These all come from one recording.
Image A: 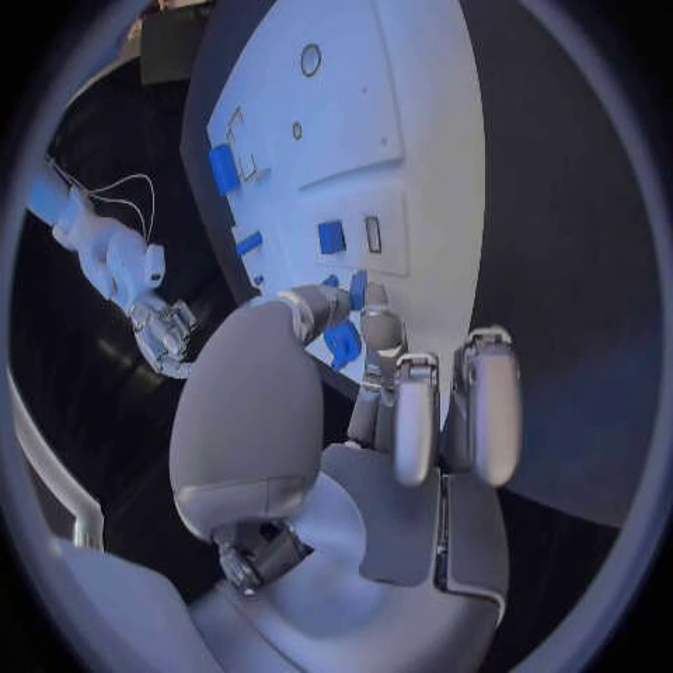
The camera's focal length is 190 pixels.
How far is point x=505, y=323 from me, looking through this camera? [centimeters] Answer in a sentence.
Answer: The distance between the lens and point x=505, y=323 is 10.8 cm.
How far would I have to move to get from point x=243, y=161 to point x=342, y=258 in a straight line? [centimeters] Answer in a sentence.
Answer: Measured point to point, point x=243, y=161 and point x=342, y=258 are 16.4 cm apart.
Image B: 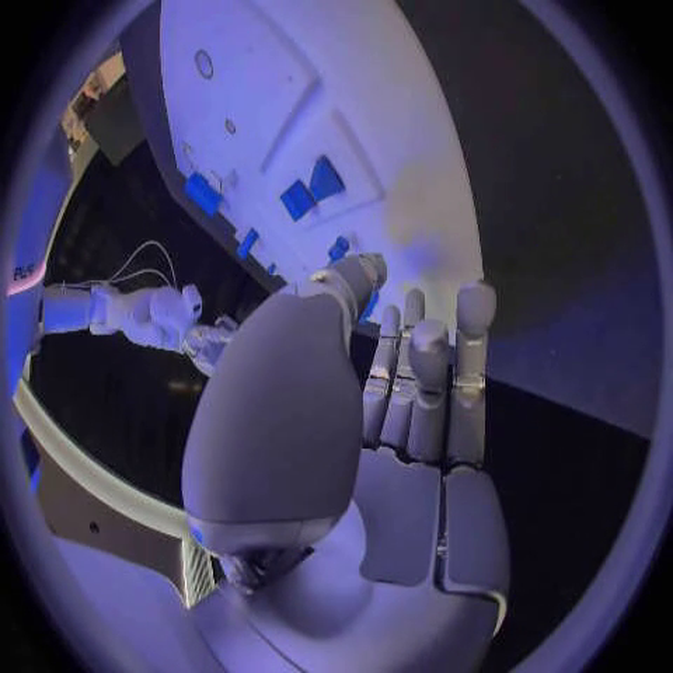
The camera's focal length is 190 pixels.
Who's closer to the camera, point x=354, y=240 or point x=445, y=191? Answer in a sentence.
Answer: In this photo, of point x=354, y=240 and point x=445, y=191, the one closer to the camera is point x=445, y=191.
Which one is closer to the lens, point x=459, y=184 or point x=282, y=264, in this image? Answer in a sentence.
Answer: Weighing point x=459, y=184 against point x=282, y=264 for camera distance, the nearer is point x=459, y=184.
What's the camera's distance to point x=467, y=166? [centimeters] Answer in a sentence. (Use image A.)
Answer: Point x=467, y=166 is at a depth of 7.8 cm.
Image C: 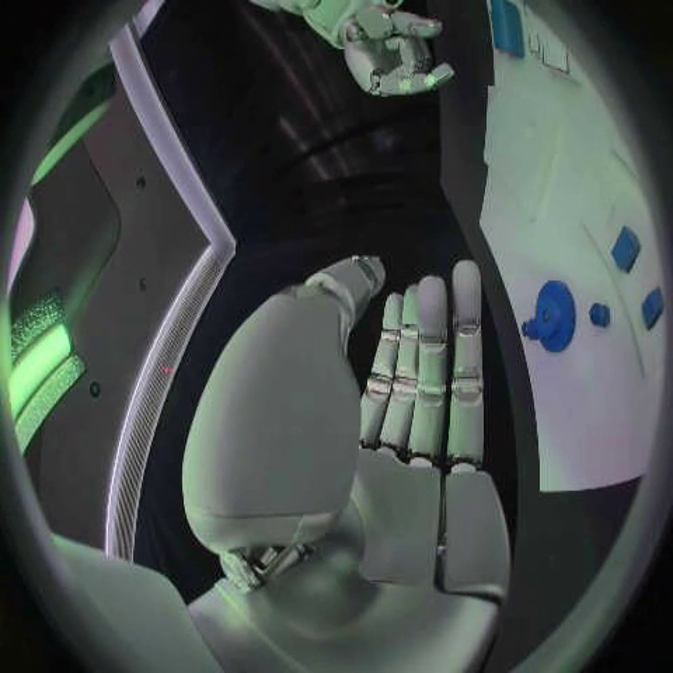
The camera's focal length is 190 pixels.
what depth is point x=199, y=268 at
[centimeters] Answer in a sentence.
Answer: The distance between the lens and point x=199, y=268 is 127.8 cm.
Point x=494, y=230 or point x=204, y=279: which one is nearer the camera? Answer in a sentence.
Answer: Of point x=494, y=230 and point x=204, y=279, the camera is closer to point x=494, y=230.
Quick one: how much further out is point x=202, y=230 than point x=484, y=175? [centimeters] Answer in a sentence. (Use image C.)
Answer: Measured from the camera, point x=202, y=230 sits behind point x=484, y=175 by 103.2 cm.
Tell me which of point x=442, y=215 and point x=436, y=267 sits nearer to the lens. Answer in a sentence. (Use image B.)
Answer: Comparing how far point x=442, y=215 and point x=436, y=267 are from the camera, the nearer is point x=442, y=215.
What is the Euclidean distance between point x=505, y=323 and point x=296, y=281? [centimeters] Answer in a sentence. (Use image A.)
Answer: Between point x=505, y=323 and point x=296, y=281, the distance is 24.3 cm.
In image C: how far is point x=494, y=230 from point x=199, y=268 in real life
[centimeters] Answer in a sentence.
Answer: The vector from point x=199, y=268 to point x=494, y=230 has a length of 178.7 cm.
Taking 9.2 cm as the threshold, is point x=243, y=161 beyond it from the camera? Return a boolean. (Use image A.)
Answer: true
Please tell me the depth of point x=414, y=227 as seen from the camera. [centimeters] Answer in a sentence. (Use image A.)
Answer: The depth of point x=414, y=227 is 12.1 cm.
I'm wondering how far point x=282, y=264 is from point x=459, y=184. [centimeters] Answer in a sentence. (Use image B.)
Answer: The distance separating point x=459, y=184 and point x=282, y=264 is roughly 28.7 cm.
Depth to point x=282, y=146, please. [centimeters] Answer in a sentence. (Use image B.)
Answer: Looking through the camera, point x=282, y=146 is about 11.5 cm away.
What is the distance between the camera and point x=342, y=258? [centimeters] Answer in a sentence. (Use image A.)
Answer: From the look of it, point x=342, y=258 is 17.4 cm from the camera.
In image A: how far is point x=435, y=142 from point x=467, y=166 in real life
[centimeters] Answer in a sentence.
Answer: Measured in 3D, the distance from point x=467, y=166 to point x=435, y=142 is 2.3 cm.
